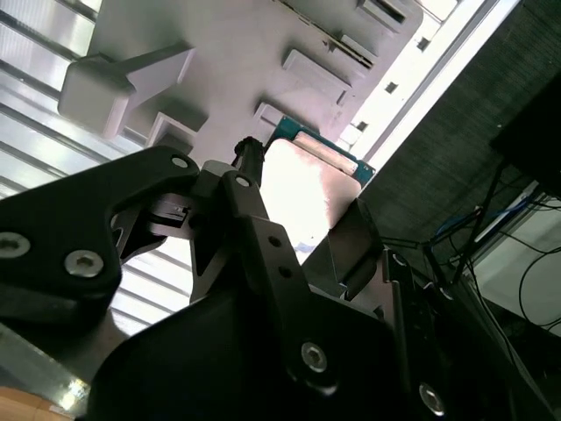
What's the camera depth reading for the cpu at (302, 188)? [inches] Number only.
6

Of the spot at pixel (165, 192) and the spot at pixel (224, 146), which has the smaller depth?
spot at pixel (165, 192)

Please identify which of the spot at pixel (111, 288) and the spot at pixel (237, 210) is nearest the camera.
spot at pixel (111, 288)

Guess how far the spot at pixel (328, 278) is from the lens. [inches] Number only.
59

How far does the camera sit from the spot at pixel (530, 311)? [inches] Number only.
54

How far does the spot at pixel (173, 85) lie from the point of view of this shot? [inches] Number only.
12

